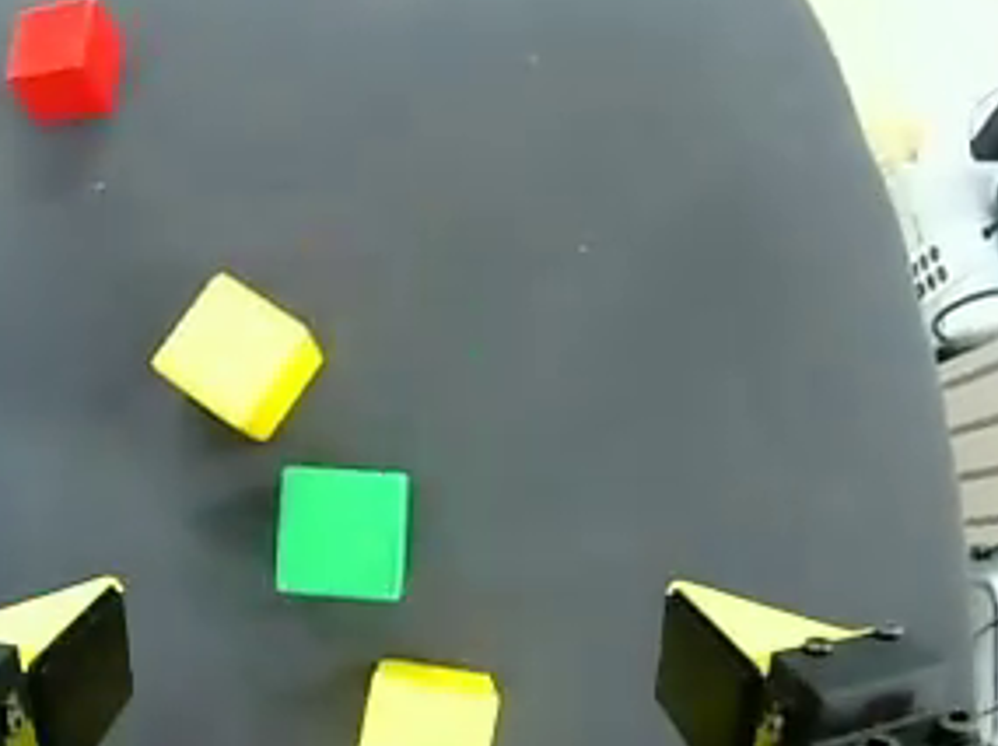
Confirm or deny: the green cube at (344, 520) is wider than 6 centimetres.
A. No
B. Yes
A
